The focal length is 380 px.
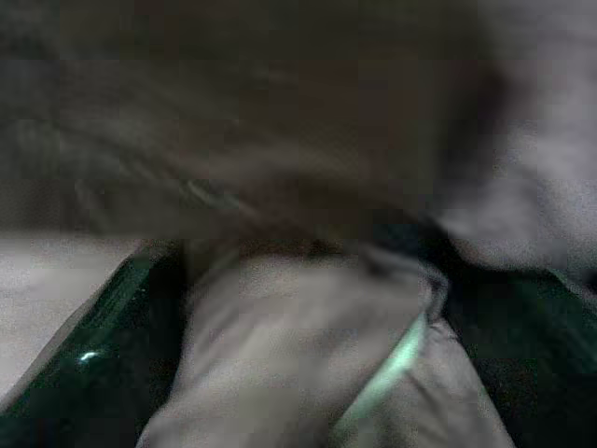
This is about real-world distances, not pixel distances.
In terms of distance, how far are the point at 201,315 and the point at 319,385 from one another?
0.027 meters

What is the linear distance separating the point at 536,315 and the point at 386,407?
0.099 ft

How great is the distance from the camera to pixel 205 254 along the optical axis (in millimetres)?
78

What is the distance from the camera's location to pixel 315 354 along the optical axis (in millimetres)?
66

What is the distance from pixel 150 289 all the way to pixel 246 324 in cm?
1.8

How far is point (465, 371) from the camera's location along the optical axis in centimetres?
7.5

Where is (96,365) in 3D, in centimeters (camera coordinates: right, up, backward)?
(-3.0, -2.1, -5.6)

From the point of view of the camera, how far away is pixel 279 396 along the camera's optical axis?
0.061 meters

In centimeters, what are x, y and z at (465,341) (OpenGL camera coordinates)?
(3.3, -2.3, -7.6)

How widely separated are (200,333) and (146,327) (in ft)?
0.037

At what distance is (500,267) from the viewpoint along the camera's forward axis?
69 millimetres

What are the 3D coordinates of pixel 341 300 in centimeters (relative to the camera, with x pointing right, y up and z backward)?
(0.7, -1.4, -7.0)

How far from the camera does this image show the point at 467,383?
0.074 meters

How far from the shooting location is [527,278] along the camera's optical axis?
2.61 inches

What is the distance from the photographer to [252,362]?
0.064 m

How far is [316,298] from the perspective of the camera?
0.225ft

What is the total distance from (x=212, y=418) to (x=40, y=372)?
0.084 ft

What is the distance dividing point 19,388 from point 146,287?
2.1 centimetres
